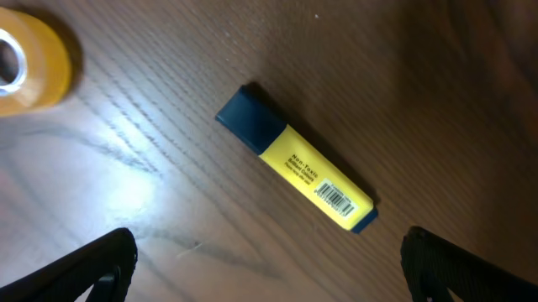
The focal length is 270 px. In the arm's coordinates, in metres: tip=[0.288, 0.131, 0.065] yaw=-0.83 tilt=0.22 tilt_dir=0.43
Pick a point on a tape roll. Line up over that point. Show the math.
Tape roll: at (36, 79)
Spot straight below the gripper: (258, 177)
Offset right in the picture ~ -0.115 m
Offset up in the picture ~ 0.059 m
Picture right, in the arm's axes = (cos(yaw), sin(yaw)) = (cos(-0.83), sin(-0.83)) = (0.675, -0.738)
Picture up, in the arm's axes = (-sin(yaw), cos(yaw)) = (0.738, 0.675)
Move = offset right * picture right + offset up * picture up = -0.115 * (0.675, -0.738) + 0.059 * (0.738, 0.675) = (-0.034, 0.125) m
Target = tip + move = (0.288, 0.131) + (-0.034, 0.125) = (0.254, 0.256) m
Length of the move = sqrt((-0.034)**2 + 0.125**2) = 0.130 m
Lined up already (within 0.02 m)? 0.130 >= 0.02, so no
